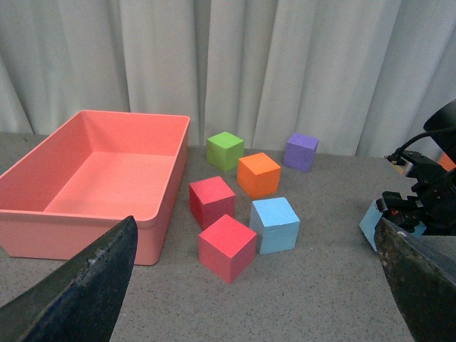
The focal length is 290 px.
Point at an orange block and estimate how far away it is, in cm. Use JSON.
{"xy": [258, 172], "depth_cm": 53.1}
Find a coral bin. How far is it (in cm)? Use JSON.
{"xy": [110, 167], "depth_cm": 61.9}
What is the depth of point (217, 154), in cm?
62.4
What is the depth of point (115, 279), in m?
0.083
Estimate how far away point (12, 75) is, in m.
0.666
